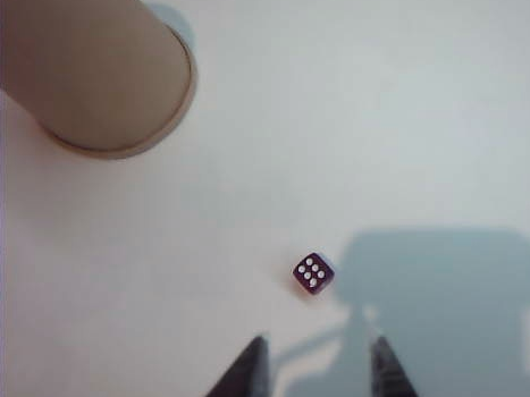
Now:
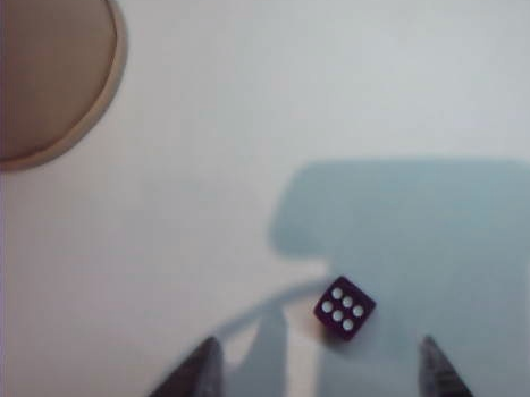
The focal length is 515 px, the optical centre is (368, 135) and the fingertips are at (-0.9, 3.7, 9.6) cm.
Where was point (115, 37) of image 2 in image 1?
[189, 78]
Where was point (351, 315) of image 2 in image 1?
[316, 276]
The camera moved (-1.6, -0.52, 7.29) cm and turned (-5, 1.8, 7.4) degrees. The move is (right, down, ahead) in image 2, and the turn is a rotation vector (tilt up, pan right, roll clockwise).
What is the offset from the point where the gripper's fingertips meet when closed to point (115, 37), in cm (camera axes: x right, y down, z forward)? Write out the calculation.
Match in image 1: (189, 78)
Lens distortion: small
Without the rotation = (189, 78) rotated by (5, -1.8, -7.4) degrees = (160, 56)
Disparity in x = 160 - 115 = 45 px
Pixels from centre = 160 - 368 = -208 px
Depth = (focal length * move right - pixels from centre * move ahead) / disparity = (515 * (-1.6) - (-208) * 7.29) / 45 = (-824 - (-1516.32)) / 45 = 692.32 / 45 = 15.4 cm
Right of the camera = (x - centre x) * depth / focal length = (115 - 368) * 15.4 / 515 = -7.6 cm
Down from the camera = (y - centre y) * depth / focal length = (37 - 135) * 15.4 / 515 = -2.9 cm
Offset = (right, down, depth) - fingertips = (-7.6, -2.9, 15.4) - (-0.9, 3.7, 9.6) = (-6.7, -6.6, 5.8) cm
Is that point where the fingertips would close? no
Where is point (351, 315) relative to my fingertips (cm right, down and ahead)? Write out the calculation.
Match in image 1: (316, 276)
Lens distortion: small
Without the rotation = (316, 276) rotated by (5, -1.8, -7.4) degrees = (316, 236)
Disparity in y = 236 - 315 = -79 px
Pixels from centre = 236 - 135 = 101 px
Depth = (focal length * move down - pixels from centre * move ahead) / disparity = (515 * (-0.52) - 101 * 7.29) / (-79) = (-267.8 - 736.29) / (-79) = -1004.09 / (-79) = 12.7 cm
Right of the camera = (x - centre x) * depth / focal length = (351 - 368) * 12.7 / 515 = -0.4 cm
Down from the camera = (y - centre y) * depth / focal length = (315 - 135) * 12.7 / 515 = 4.4 cm
Offset = (right, down, depth) - fingertips = (-0.4, 4.4, 12.7) - (-0.9, 3.7, 9.6) = (0.5, 0.7, 3.1) cm
Is that point where the fingertips would close? no
